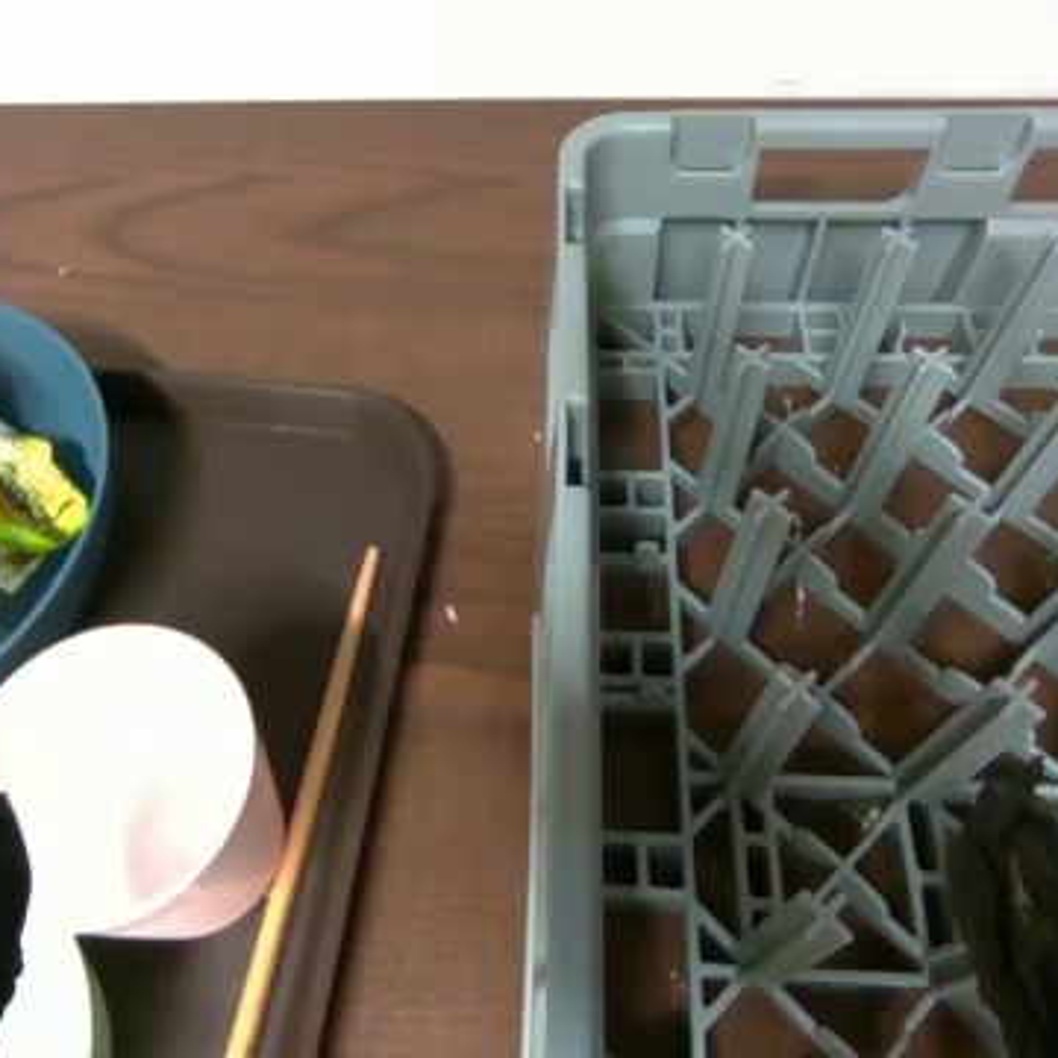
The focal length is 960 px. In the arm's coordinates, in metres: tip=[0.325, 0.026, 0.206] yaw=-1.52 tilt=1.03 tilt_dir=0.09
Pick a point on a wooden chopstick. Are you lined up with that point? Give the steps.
Wooden chopstick: pixel (251, 1015)
Going straight down, the gripper lands: below the picture
Offset right in the picture ≈ -0.078 m
Offset up in the picture ≈ 0.012 m
Picture right, in the arm's axes = (cos(yaw), sin(yaw)) = (cos(-1.52), sin(-1.52)) = (0.051, -0.999)
Picture up, in the arm's axes = (-sin(yaw), cos(yaw)) = (0.999, 0.051)
Move = offset right * picture right + offset up * picture up = -0.078 * (0.051, -0.999) + 0.012 * (0.999, 0.051) = (0.008, 0.079) m
Target = tip + move = (0.325, 0.026) + (0.008, 0.079) = (0.333, 0.105) m
Distance to move = sqrt(0.008^2 + 0.079^2) = 0.079 m
Lined up (within 0.02 m)? 0.079 >= 0.02, so no
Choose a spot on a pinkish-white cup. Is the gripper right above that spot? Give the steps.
Pinkish-white cup: pixel (113, 739)
Going straight down, the gripper lands: below the picture
Offset right in the picture ≈ -0.101 m
Offset up in the picture ≈ 0.065 m
Picture right, in the arm's axes = (cos(yaw), sin(yaw)) = (cos(-1.52), sin(-1.52)) = (0.051, -0.999)
Picture up, in the arm's axes = (-sin(yaw), cos(yaw)) = (0.999, 0.051)
Move = offset right * picture right + offset up * picture up = -0.101 * (0.051, -0.999) + 0.065 * (0.999, 0.051) = (0.060, 0.104) m
Target = tip + move = (0.325, 0.026) + (0.060, 0.104) = (0.385, 0.130) m
Distance to move = sqrt(0.060^2 + 0.104^2) = 0.120 m
Lined up (within 0.02 m)? 0.120 >= 0.02, so no
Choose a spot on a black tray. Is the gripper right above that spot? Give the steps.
Black tray: pixel (277, 474)
Going straight down, the gripper lands: below the picture
Offset right in the picture ≈ -0.095 m
Offset up in the picture ≈ 0.207 m
Picture right, in the arm's axes = (cos(yaw), sin(yaw)) = (cos(-1.52), sin(-1.52)) = (0.051, -0.999)
Picture up, in the arm's axes = (-sin(yaw), cos(yaw)) = (0.999, 0.051)
Move = offset right * picture right + offset up * picture up = -0.095 * (0.051, -0.999) + 0.207 * (0.999, 0.051) = (0.202, 0.105) m
Target = tip + move = (0.325, 0.026) + (0.202, 0.105) = (0.527, 0.131) m
Distance to move = sqrt(0.202^2 + 0.105^2) = 0.228 m
Lined up (within 0.02 m)? 0.228 >= 0.02, so no
